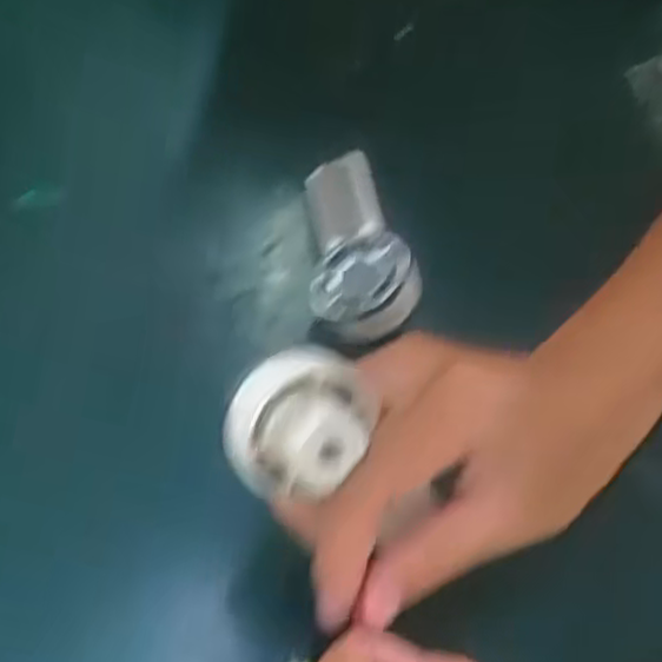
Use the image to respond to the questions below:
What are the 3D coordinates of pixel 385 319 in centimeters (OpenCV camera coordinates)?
(2.1, -0.3, 35.3)

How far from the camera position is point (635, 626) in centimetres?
33.8

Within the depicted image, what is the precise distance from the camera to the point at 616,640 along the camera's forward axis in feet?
1.100

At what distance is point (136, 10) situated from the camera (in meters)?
0.562

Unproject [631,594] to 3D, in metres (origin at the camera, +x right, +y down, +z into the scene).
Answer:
(0.118, 0.104, 0.342)

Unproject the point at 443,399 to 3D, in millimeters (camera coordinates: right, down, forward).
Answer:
(31, 20, 246)

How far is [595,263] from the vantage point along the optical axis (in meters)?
0.711

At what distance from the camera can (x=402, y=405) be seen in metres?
0.244

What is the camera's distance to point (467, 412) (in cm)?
24.6

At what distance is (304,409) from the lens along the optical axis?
0.761 feet

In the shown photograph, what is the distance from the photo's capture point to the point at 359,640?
0.758 feet

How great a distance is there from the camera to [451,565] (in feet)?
0.830
